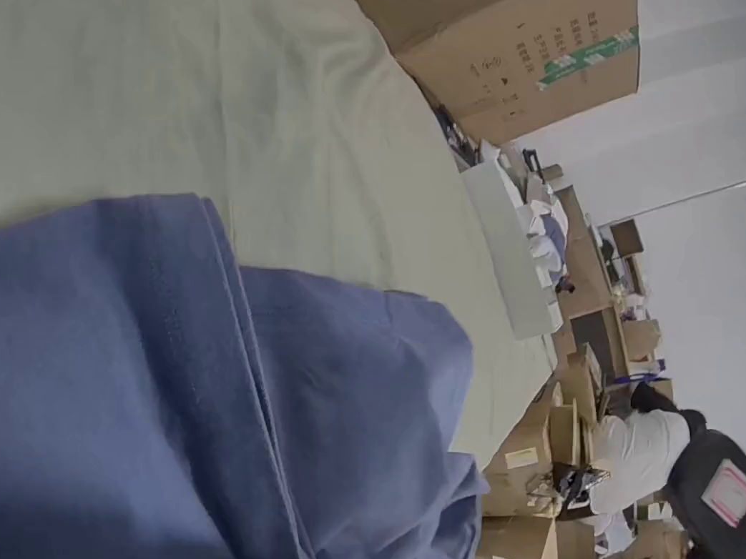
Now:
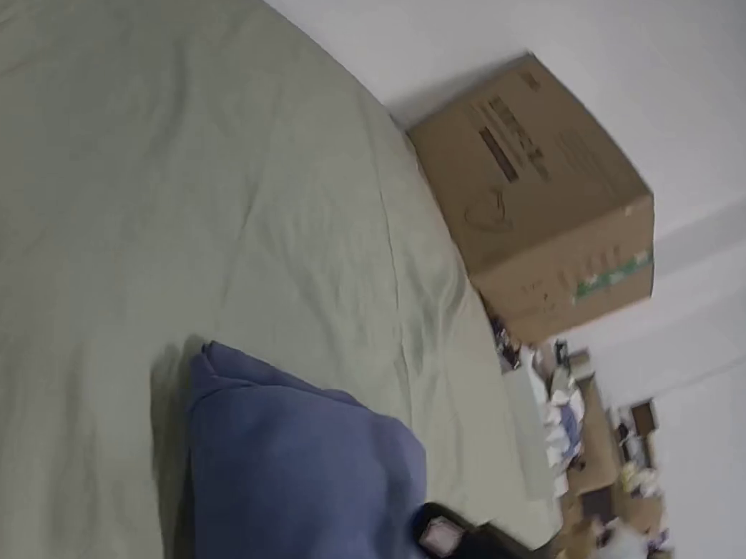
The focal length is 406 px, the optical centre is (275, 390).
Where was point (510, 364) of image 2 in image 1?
[469, 162]
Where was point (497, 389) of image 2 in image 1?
[453, 190]
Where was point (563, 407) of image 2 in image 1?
[545, 217]
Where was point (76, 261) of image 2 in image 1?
out of view
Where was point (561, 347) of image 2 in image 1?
[530, 155]
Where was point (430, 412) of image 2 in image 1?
[303, 210]
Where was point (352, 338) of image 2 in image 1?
[42, 89]
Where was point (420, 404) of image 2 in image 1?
[270, 195]
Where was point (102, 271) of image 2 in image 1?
out of view
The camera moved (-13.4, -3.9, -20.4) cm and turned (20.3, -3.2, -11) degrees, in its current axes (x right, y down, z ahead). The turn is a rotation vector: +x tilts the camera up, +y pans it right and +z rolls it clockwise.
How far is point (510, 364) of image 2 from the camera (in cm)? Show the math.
In image 1: (469, 162)
Lens distortion: too large to triangulate
Depth by eye ≈ 87.3 cm
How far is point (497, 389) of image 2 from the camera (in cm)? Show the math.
In image 1: (453, 190)
Lens distortion: too large to triangulate
Depth by eye ≈ 71.9 cm
